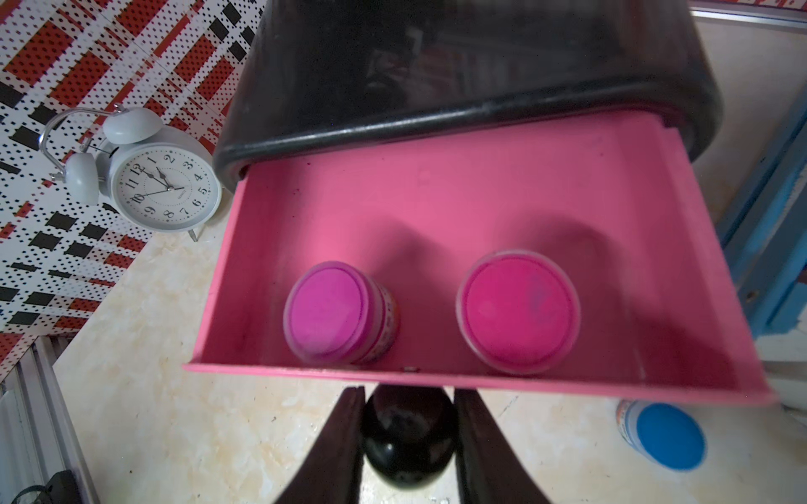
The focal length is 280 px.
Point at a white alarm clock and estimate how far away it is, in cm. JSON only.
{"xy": [149, 172], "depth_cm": 31.4}
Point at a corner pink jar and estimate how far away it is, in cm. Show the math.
Pixel: (517, 296)
Edges: (473, 349), (565, 273)
Size in the image = √((565 - 473)² + (349 - 273)²) = 119 px
Actual size ≈ 3.2 cm
Distance = focal length × actual size / size in the image = 280 × 3.2 / 119 = 7.5 cm
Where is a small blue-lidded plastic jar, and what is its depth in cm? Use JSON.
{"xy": [662, 433], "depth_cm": 16.1}
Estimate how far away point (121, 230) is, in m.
0.44
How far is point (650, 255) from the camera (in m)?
0.10
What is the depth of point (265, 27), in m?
0.14
